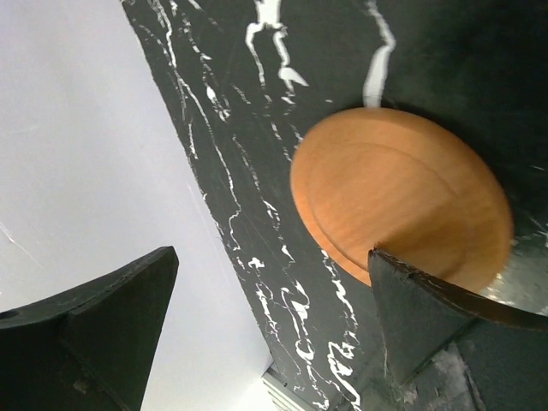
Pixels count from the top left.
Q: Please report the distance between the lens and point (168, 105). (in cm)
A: roughly 21.0 centimeters
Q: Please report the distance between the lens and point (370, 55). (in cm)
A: roughly 10.6 centimeters
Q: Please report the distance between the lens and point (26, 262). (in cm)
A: roughly 21.2 centimeters
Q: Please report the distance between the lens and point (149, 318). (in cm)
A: roughly 11.7 centimeters
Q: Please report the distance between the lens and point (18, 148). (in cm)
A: roughly 19.5 centimeters
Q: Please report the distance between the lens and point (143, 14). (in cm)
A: roughly 17.3 centimeters
